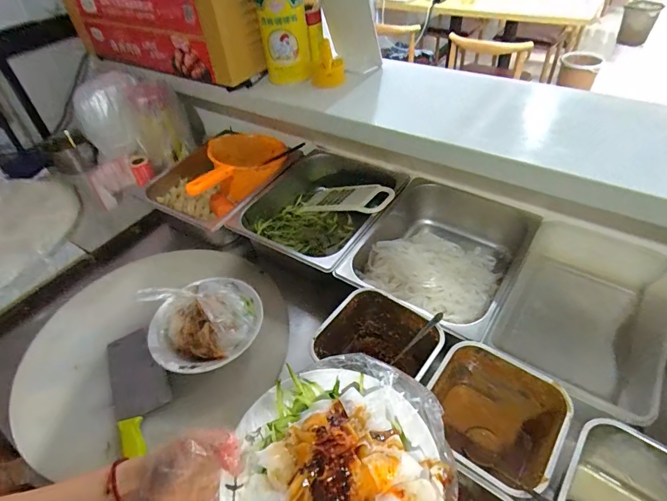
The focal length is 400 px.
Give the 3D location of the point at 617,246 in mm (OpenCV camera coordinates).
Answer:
(504, -7, 713)

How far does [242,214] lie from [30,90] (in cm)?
77.1

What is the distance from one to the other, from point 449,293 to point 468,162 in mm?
234

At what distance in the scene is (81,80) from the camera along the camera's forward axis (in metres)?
1.048

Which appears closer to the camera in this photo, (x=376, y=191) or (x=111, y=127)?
(x=376, y=191)

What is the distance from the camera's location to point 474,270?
2.488 ft

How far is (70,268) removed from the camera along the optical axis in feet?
2.748

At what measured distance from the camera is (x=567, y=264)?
0.787 metres

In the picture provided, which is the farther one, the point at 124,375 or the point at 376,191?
the point at 376,191

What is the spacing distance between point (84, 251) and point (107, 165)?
0.254 metres

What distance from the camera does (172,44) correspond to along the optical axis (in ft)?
2.942

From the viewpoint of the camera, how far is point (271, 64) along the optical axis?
2.854ft

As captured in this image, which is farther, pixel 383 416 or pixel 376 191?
pixel 376 191

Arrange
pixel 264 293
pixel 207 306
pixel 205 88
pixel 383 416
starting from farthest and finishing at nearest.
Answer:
pixel 205 88 → pixel 264 293 → pixel 207 306 → pixel 383 416

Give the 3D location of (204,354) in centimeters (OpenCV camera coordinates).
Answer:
(-20.6, 16.5, 64.0)

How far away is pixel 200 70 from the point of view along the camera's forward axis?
0.909 m

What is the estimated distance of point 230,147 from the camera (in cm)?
100.4

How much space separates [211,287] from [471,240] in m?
0.535

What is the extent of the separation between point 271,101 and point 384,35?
6.614ft

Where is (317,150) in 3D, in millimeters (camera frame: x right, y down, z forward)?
(-38, -240, 965)

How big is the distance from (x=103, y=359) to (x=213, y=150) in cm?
51.6

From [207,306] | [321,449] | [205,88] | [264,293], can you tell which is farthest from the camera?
[205,88]

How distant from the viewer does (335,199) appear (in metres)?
0.909
